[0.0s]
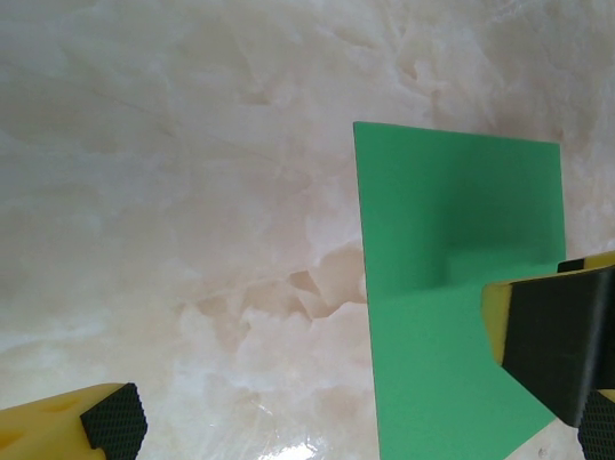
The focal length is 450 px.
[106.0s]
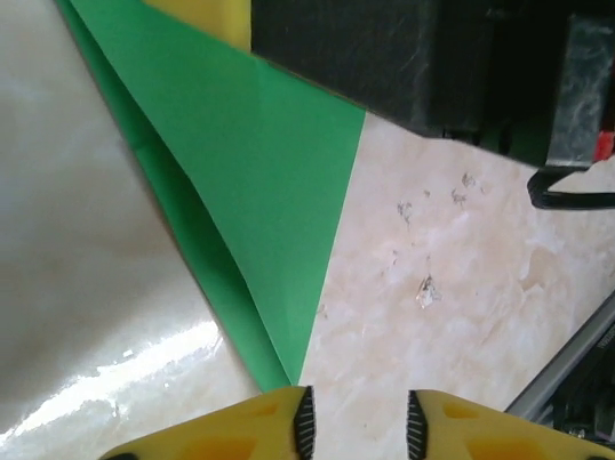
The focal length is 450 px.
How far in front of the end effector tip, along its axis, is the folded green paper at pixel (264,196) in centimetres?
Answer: 6.0 centimeters in the pointing direction.
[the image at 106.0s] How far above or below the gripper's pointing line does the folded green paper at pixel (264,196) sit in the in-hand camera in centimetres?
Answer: Target offset 2.5 centimeters up.
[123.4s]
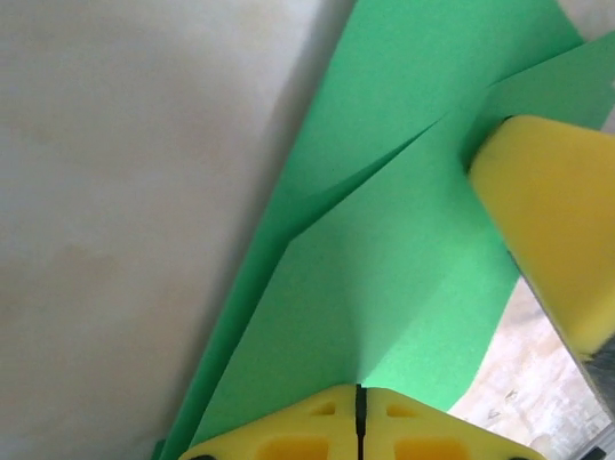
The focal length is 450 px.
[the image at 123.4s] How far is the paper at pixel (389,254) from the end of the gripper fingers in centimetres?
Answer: approx 3.4 centimeters
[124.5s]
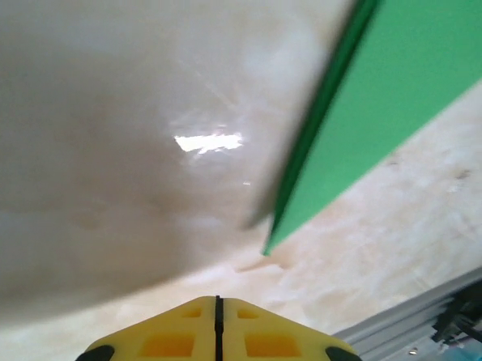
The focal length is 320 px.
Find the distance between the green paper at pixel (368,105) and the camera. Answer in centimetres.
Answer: 9.7 centimeters.
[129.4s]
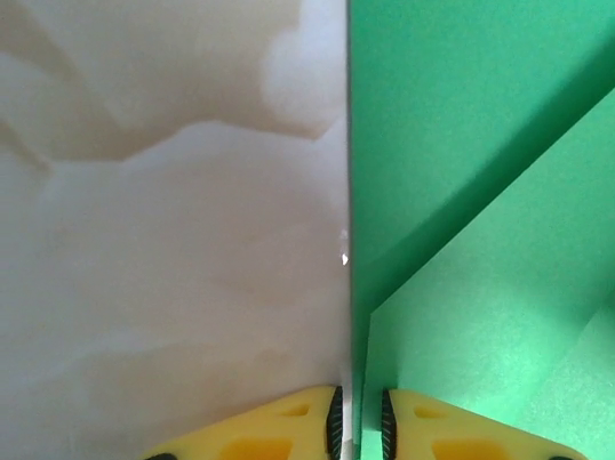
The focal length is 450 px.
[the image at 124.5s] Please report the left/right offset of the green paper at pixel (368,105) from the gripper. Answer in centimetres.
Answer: My estimate is 4.5 centimeters to the right.
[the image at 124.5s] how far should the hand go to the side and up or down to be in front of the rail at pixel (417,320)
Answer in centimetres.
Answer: About 16.9 centimeters to the right and 14.0 centimeters down.
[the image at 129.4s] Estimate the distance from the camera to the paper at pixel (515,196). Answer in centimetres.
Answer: Approximately 9.0 centimeters.
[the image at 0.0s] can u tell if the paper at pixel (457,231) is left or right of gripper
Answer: right
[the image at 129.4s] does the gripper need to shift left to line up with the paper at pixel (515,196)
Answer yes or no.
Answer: No.
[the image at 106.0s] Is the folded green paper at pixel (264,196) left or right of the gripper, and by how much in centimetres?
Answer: Something like 3.0 centimeters to the left.
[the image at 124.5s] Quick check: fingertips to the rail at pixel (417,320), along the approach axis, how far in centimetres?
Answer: Close to 12.8 centimeters.
